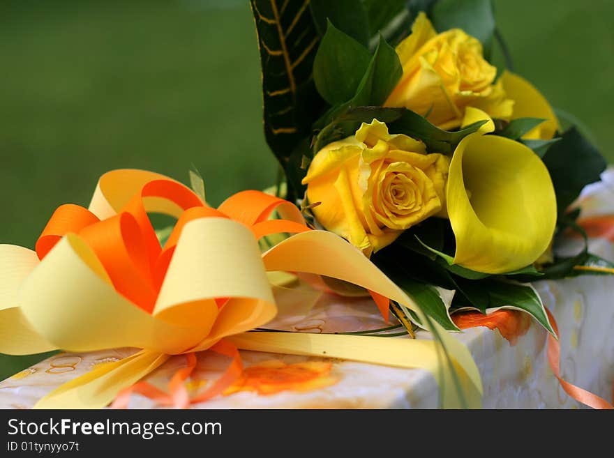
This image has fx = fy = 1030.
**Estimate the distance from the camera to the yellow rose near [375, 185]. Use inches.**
17.2 inches

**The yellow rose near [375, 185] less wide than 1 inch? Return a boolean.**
false

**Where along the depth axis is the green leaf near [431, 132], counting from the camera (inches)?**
17.8 inches

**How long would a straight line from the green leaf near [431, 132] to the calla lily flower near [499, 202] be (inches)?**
1.8 inches

